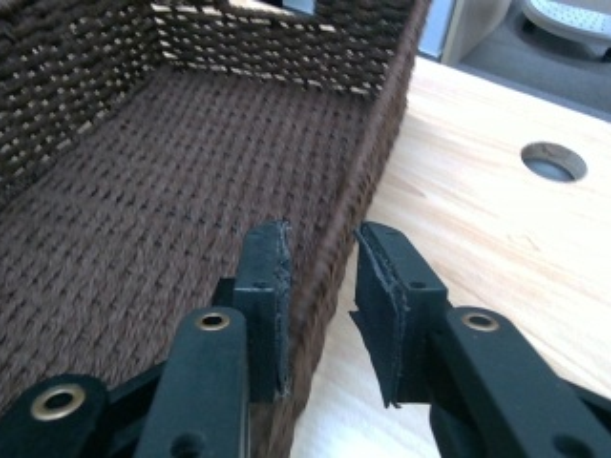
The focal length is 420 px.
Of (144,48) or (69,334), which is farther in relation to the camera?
(144,48)

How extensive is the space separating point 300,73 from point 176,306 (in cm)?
24.2

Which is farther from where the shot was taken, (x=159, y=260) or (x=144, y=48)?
(x=144, y=48)

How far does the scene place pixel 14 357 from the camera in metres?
0.221

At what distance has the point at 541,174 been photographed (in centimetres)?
34.7

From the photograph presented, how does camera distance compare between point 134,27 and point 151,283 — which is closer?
point 151,283

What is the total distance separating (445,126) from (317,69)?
0.125 m

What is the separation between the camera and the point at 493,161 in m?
0.346

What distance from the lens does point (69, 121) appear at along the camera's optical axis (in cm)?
32.6

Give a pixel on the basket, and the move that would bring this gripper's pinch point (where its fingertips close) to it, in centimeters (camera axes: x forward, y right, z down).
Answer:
(121, 191), offset (18.9, -14.0, -3.4)

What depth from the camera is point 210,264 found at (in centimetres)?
26.0

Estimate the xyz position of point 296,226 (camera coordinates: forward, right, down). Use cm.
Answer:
(28.0, -0.6, -0.2)

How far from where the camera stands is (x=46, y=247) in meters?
0.269

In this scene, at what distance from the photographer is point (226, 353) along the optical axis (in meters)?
0.062

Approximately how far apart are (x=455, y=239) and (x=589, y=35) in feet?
5.686

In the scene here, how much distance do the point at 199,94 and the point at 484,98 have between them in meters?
0.272

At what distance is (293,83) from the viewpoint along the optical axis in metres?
0.389

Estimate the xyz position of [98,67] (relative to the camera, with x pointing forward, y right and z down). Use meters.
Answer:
(0.339, -0.174, -0.136)
